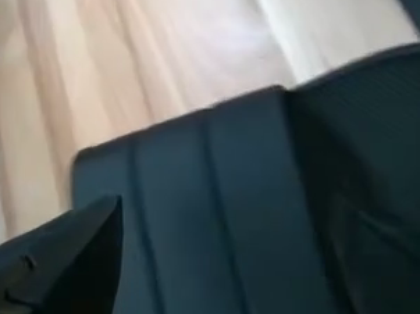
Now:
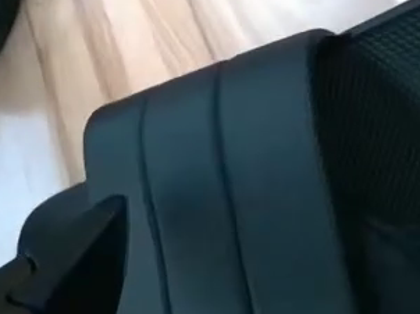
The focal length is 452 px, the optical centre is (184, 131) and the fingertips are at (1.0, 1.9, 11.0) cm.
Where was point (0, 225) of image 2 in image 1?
out of view
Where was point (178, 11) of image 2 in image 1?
[123, 66]
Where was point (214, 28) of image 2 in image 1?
[154, 86]
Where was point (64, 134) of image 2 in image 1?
[2, 161]
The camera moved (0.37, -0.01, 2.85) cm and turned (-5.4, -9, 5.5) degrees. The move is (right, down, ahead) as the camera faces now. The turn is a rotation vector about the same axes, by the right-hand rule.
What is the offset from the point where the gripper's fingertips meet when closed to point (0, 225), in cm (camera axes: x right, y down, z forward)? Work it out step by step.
Match in image 1: out of view, so can't triangulate
Depth by eye ≈ 30.8 cm
Right of the camera = (x - centre x) × depth / focal length = (0 - 184) × 30.8 / 452 = -12.5 cm
Down from the camera = (y - centre y) × depth / focal length = (225 - 131) × 30.8 / 452 = 6.4 cm
Offset = (right, down, depth) - fingertips = (-12.5, 6.4, 30.8) - (1.0, 1.9, 11.0) = (-13.5, 4.5, 19.8) cm
Would closing now pinch that exact spot? no
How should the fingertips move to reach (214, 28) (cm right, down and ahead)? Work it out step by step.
Match in image 1: (154, 86)
Lens distortion: small
Without the rotation = (154, 86) rotated by (5.4, 9, -5.5) degrees = (219, 42)
Disparity in y = 42 - 28 = 14 px
Pixels from centre = 42 - 131 = -89 px
Depth = (focal length × move down - pixels from centre × move ahead) / disparity = (452 × (-0.01) - (-89) × 2.85) / 14 = (-4.52 - (-253.65)) / 14 = 249.13 / 14 = 17.8 cm
Right of the camera = (x - centre x) × depth / focal length = (214 - 184) × 17.8 / 452 = 1.2 cm
Down from the camera = (y - centre y) × depth / focal length = (28 - 131) × 17.8 / 452 = -4.1 cm
Offset = (right, down, depth) - fingertips = (1.2, -4.1, 17.8) - (1.0, 1.9, 11.0) = (0.2, -6.0, 6.8) cm
Would closing now pinch that exact spot? no
